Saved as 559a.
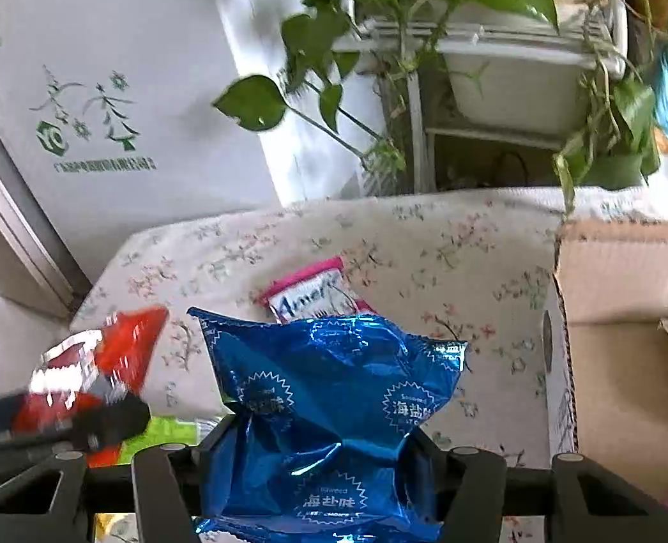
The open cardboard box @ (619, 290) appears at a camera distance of 10.0in.
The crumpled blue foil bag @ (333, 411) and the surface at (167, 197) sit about 18.4in from each other.
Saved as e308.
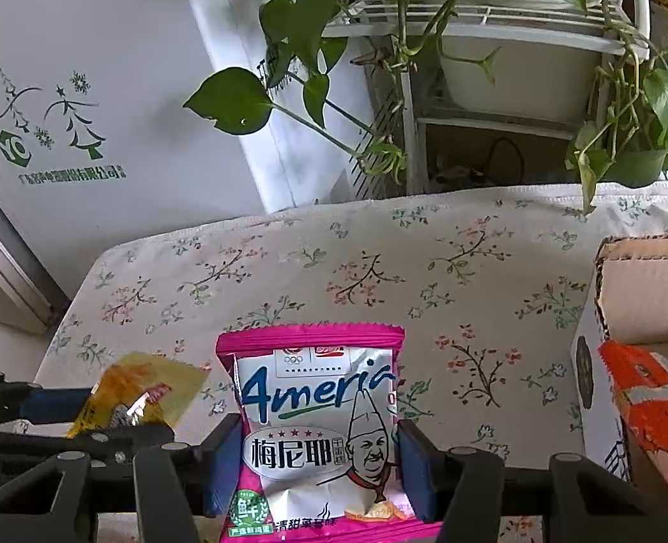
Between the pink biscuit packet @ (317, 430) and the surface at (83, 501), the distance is 3.0in.
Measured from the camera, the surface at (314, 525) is 4.6in away.
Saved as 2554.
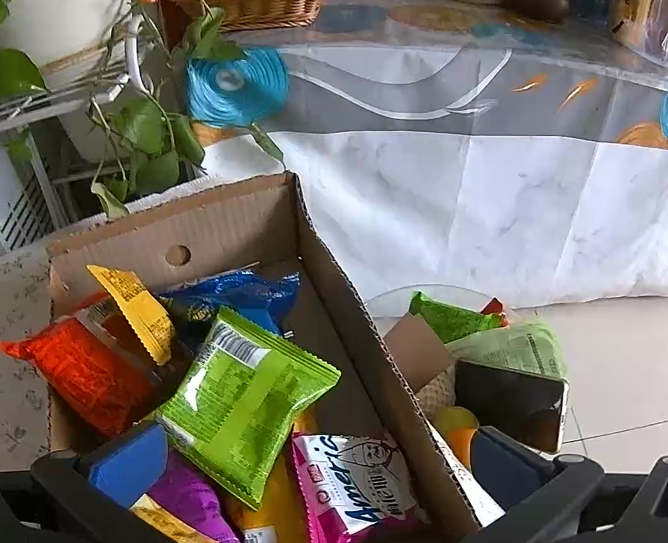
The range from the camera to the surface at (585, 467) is 3.1in.
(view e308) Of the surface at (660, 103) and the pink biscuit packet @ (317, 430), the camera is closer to the pink biscuit packet @ (317, 430).
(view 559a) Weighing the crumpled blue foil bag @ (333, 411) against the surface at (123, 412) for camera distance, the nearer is the crumpled blue foil bag @ (333, 411).
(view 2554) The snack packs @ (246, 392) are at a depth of 8.6in.
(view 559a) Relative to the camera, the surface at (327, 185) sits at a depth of 20.9in.
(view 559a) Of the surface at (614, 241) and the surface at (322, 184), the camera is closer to the surface at (614, 241).
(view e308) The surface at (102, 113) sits 15.0in from the camera.
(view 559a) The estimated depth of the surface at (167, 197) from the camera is 20.7in.
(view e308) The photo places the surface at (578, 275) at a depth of 12.0in.
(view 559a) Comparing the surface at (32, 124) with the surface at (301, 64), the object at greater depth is the surface at (32, 124).
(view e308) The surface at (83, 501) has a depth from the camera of 2.7in.
